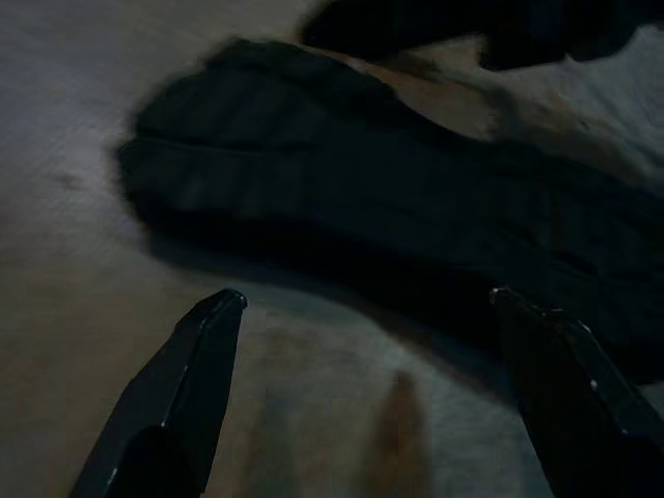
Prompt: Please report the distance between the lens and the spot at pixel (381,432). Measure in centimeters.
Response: 13.0 cm.

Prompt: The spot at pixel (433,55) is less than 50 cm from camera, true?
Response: Yep.

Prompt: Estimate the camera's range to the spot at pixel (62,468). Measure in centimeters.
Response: 11.1 cm.

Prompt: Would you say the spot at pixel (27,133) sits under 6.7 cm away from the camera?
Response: Nope.

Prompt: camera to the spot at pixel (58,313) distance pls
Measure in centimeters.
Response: 13.0 cm.

